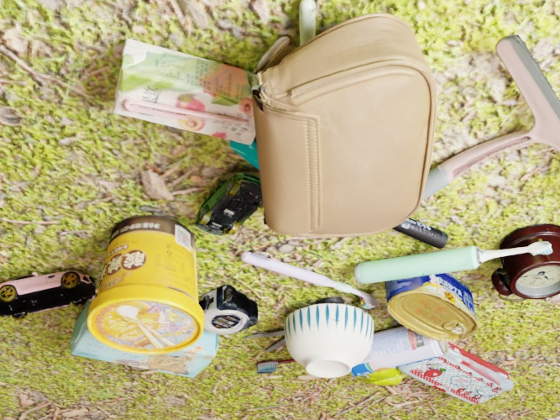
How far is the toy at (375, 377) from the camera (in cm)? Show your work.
Endpoints: (352, 374), (404, 375)
Physical size ≈ 7.7 cm
Size in pixels = √((404 − 352)² + (375 − 374)²) = 52 px
Focal length ≈ 770 px
Depth = focal length × physical size ÷ size in pixels = 770 × 7.7 ÷ 52 = 114.0 cm
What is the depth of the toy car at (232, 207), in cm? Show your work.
Endpoints: (203, 230), (257, 176)
Physical size ≈ 7.7 cm
Size in pixels = √((257 − 203)² + (230 − 176)²) = 76 px
Depth = focal length × physical size ÷ size in pixels = 770 × 7.7 ÷ 76 = 78.0 cm
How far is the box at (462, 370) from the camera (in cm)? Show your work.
Endpoints: (398, 368), (513, 387)
Physical size ≈ 17.1 cm
Size in pixels = √((513 − 398)² + (387 − 368)²) = 117 px
Depth = focal length × physical size ÷ size in pixels = 770 × 17.1 ÷ 117 = 112.5 cm
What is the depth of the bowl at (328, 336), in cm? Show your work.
Endpoints: (285, 340), (373, 340)
Physical size ≈ 11.3 cm
Size in pixels = 373 − 285 = 88 px
Depth = focal length × physical size ÷ size in pixels = 770 × 11.3 ÷ 88 = 98.9 cm
